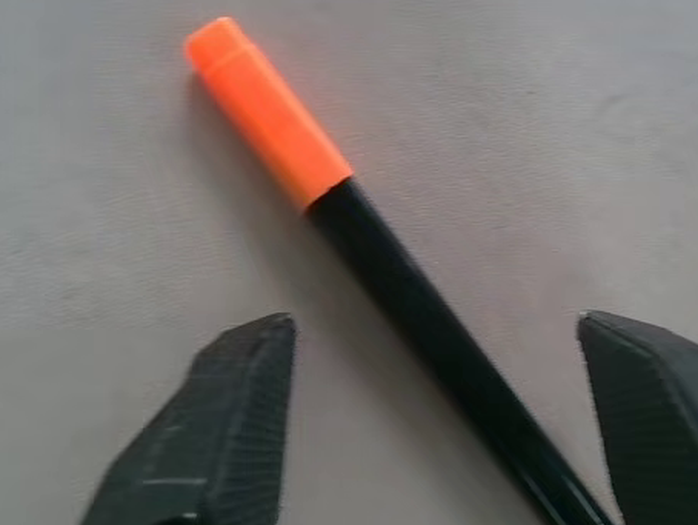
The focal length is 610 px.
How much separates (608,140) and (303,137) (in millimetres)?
59

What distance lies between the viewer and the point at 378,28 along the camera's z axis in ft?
0.377

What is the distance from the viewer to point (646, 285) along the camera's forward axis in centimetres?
11.2

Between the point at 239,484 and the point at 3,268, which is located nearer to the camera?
the point at 239,484

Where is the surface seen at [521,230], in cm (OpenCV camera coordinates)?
(3.2, -0.6, 11.1)

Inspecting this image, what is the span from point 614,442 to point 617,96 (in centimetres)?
6.8

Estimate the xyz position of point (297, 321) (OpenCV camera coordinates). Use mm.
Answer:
(-9, 10, 105)

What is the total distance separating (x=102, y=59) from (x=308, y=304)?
0.055m

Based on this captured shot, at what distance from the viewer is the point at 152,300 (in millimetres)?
103

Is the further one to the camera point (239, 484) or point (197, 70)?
point (197, 70)

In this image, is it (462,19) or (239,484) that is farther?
(462,19)

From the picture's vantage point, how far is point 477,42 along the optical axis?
117 mm

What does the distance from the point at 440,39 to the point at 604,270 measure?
0.053 meters

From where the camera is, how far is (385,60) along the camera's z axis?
0.114m

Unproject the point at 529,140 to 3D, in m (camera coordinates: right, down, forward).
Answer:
(0.034, -0.023, 0.115)

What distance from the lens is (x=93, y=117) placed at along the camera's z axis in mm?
107

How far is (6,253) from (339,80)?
63 millimetres

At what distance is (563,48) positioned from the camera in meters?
0.119

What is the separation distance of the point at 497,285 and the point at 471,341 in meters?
0.012

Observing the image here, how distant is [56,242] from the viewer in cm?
10.3

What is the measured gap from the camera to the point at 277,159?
0.340ft
